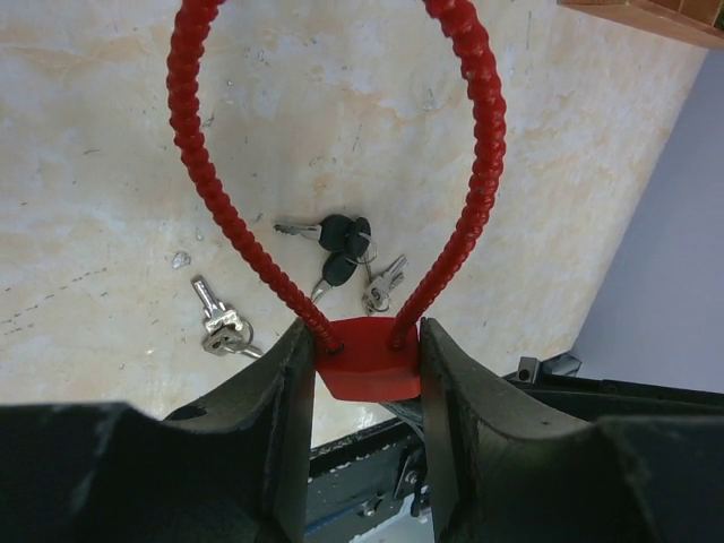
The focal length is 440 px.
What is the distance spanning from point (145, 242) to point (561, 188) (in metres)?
0.377

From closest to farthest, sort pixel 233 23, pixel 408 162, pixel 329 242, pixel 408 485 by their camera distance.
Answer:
pixel 233 23, pixel 329 242, pixel 408 162, pixel 408 485

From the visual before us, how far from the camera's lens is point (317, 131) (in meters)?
0.231

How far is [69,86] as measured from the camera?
158mm

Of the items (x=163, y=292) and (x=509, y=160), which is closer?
(x=163, y=292)

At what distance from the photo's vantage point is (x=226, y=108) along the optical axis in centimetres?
19.6

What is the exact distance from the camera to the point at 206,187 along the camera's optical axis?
0.114m

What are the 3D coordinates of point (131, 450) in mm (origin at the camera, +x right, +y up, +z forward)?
(-21, -16, 38)

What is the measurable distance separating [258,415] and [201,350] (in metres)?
0.187

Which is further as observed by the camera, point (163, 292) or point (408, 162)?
point (408, 162)

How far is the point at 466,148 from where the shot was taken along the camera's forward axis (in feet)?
1.027

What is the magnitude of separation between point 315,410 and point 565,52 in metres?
0.335

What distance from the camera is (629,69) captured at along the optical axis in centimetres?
41.8

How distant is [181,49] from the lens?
102mm

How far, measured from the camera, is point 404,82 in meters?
0.253

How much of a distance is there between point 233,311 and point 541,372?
6.49 inches

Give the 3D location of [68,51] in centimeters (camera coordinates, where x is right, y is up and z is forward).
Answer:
(-10.5, 7.7, 15.3)
